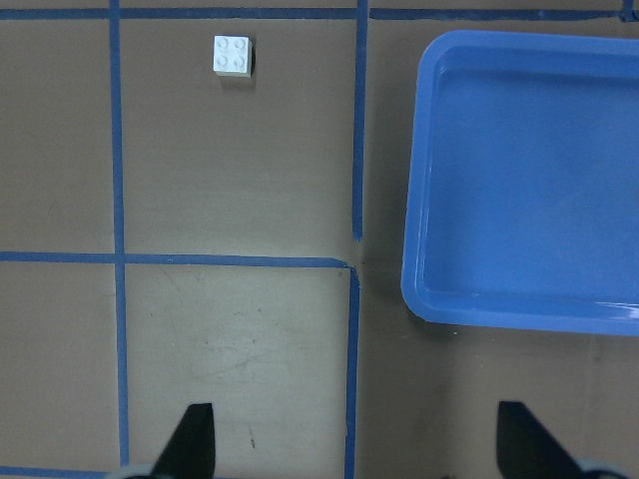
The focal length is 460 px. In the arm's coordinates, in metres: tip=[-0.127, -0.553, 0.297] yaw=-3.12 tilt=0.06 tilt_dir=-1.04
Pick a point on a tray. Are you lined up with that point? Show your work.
Tray: at (529, 180)
Where the gripper would land: (345, 278)
Gap right in the image ≈ 0.180 m
Gap up in the image ≈ 0.096 m
Image right, in the arm's axes = (cos(yaw), sin(yaw)) = (cos(-3.12), sin(-3.12)) = (-1.000, -0.022)
Image up, in the arm's axes = (-sin(yaw), cos(yaw)) = (0.022, -1.000)
Move = gap right × image right + gap up × image up = 0.180 × (-1.000, -0.022) + 0.096 × (0.022, -1.000) = (-0.178, -0.100) m
Goal = tip + move = (-0.127, -0.553) + (-0.178, -0.100) = (-0.305, -0.653) m
Length of the move = √((-0.178)² + (-0.100)²) = 0.204 m
Lined up (within 0.02 m)? 0.204 ≥ 0.02, so no
